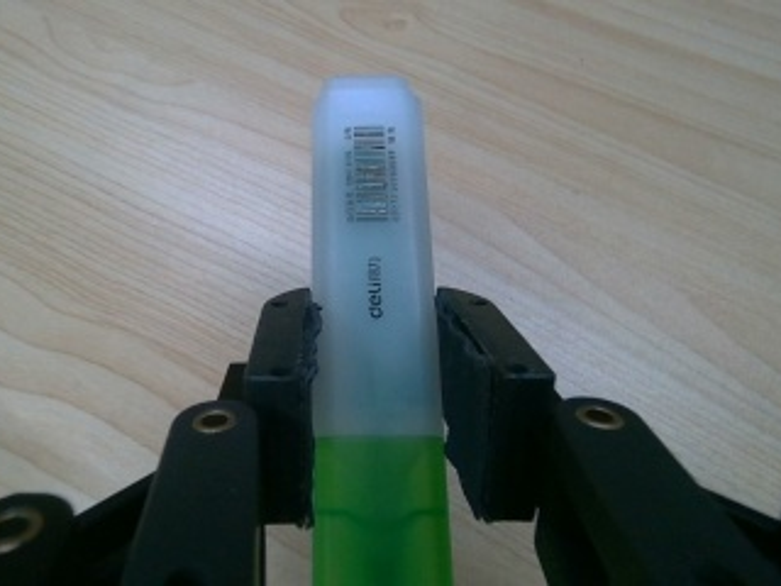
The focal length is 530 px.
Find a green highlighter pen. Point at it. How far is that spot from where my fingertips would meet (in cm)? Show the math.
Where the fingertips would meet: at (370, 323), depth ≈ 11.2 cm
Green highlighter pen: at (381, 545), depth ≈ 8.1 cm
Ahead = object depth − fingertip depth = 8.1 − 11.2 = -3.1 cm
Right of the fingertips ≈ -0.1 cm
Down from the fingertips ≈ 3.2 cm
Total distance = √(ahead² + right² + down²) = √((-3.1)² + (-0.1)² + 3.2²) = 4.5 cm
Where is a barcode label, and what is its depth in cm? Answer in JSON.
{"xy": [369, 155], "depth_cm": 11.0}
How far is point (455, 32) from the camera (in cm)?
21.0
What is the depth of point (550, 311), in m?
0.164
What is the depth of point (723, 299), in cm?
16.4
